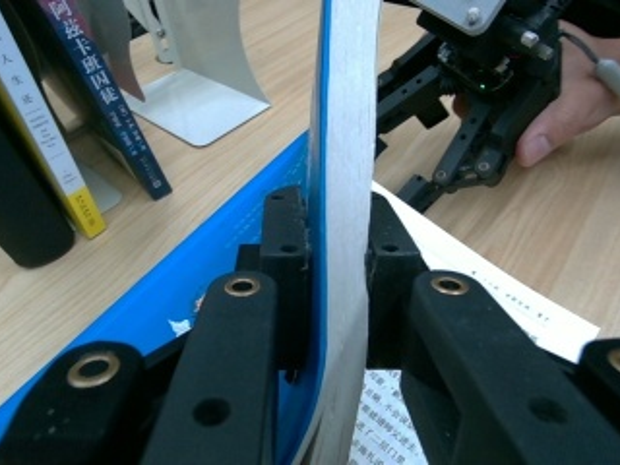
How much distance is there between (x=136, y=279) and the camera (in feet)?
0.84

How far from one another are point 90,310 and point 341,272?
21.4 cm

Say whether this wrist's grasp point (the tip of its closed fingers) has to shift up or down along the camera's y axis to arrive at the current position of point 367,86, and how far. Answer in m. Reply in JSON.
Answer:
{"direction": "up", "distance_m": 0.031}

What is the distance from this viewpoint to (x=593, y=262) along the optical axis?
25.3 centimetres

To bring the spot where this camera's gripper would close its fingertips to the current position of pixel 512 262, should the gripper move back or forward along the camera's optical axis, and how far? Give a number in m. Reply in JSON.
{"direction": "forward", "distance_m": 0.143}

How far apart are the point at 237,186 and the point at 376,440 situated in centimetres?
19.7

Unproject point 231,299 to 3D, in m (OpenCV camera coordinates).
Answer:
(-0.014, 0.011, 0.072)

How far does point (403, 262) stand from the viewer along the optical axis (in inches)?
3.30

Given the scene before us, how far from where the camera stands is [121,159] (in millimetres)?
303

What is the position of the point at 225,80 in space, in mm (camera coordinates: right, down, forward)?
(-83, -149, 408)

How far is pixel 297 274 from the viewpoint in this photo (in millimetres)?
84

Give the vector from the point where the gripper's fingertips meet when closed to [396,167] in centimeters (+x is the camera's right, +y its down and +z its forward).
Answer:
(5.9, -5.1, 20.9)

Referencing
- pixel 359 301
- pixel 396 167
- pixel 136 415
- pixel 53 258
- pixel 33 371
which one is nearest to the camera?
pixel 136 415

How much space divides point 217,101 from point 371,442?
32.1 cm

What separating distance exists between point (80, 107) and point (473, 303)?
0.32 metres

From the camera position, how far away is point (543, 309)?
230 mm

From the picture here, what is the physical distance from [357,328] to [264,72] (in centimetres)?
40.1

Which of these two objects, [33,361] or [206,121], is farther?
[206,121]

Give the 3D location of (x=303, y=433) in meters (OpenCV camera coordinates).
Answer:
(-0.001, 0.039, 0.081)

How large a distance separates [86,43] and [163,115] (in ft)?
0.54

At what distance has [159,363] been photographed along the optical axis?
2.70 inches

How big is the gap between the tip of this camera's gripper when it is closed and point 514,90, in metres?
0.17

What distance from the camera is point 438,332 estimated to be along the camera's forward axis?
0.217 ft

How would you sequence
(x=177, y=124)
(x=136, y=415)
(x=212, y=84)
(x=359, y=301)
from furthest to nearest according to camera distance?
(x=212, y=84) > (x=177, y=124) > (x=359, y=301) > (x=136, y=415)

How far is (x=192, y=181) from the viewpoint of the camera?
1.050ft

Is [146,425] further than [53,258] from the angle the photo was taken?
No
